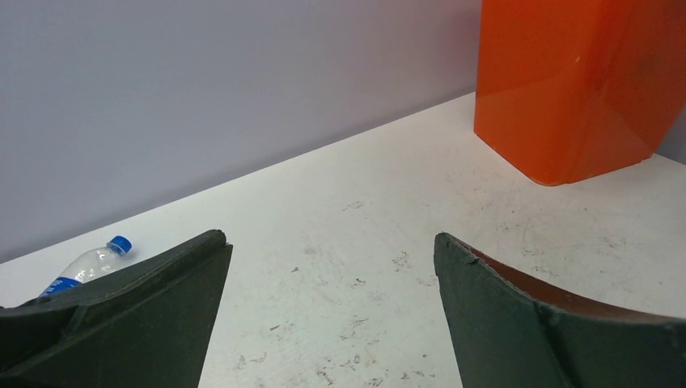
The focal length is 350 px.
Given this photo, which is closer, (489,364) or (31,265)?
(489,364)

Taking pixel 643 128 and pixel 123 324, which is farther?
pixel 643 128

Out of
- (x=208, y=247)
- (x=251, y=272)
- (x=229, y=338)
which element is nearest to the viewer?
(x=208, y=247)

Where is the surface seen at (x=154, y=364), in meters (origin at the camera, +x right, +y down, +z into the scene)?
(-0.049, 0.044, 0.091)

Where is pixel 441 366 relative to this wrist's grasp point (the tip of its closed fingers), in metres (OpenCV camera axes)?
(0.115, 0.167, 0.231)

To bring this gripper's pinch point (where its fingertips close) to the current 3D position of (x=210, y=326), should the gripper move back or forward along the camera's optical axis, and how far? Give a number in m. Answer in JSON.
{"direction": "back", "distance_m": 0.019}

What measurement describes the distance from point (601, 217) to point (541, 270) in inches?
5.96

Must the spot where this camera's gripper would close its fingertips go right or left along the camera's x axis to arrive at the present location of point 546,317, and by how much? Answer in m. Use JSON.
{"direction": "right", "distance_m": 0.045}

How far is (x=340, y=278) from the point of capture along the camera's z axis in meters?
0.486

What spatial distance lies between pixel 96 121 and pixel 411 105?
626mm

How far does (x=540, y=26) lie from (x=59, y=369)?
1.946ft

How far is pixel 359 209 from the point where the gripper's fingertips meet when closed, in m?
0.441

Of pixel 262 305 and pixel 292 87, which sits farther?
pixel 292 87

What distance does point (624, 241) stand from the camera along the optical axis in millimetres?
479

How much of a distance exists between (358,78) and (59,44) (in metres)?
0.492

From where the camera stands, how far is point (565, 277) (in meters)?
0.446

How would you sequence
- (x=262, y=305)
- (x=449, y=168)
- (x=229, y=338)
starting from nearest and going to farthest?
(x=229, y=338)
(x=262, y=305)
(x=449, y=168)

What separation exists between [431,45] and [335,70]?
0.236 meters

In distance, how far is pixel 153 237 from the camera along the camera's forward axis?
1.947 feet

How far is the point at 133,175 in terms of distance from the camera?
2.030 ft

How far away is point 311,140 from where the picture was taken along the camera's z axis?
0.750 m

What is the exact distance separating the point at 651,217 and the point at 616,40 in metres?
0.267

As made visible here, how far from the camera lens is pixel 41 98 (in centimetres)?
49.9

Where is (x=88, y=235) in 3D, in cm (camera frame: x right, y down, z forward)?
(-44.8, 6.6, 61.4)

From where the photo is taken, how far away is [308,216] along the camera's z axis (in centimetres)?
59.1

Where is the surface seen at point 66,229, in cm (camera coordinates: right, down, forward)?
(-48.6, 5.5, 61.3)

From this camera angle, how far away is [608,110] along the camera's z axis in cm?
48.8
